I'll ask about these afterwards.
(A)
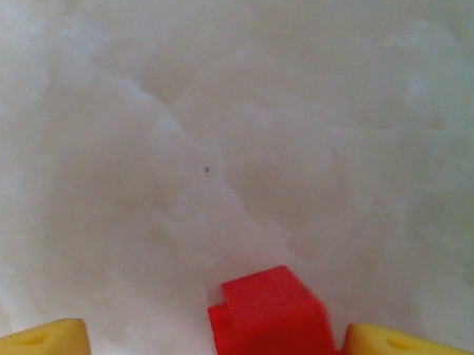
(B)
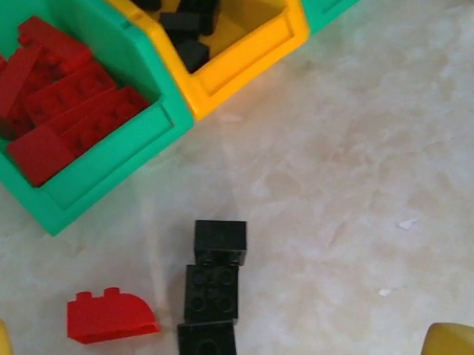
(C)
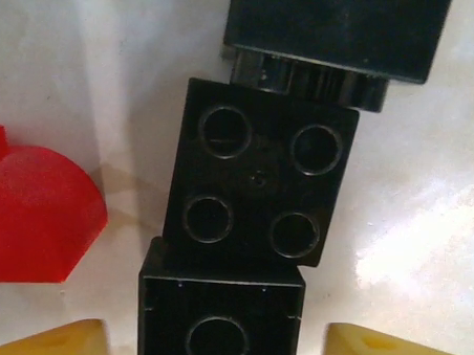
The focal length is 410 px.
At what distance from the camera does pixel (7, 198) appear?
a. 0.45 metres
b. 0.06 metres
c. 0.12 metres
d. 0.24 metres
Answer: b
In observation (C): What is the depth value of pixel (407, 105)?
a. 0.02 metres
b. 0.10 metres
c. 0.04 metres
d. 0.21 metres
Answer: b
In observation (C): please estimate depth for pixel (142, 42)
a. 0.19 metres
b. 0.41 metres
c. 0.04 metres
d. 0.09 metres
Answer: d
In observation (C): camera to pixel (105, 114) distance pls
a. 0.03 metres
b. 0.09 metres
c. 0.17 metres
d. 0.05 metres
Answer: b
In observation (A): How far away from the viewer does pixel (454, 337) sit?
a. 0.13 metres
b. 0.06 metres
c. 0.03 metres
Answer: a
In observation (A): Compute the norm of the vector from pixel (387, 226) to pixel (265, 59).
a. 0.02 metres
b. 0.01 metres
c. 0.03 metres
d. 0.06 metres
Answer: d
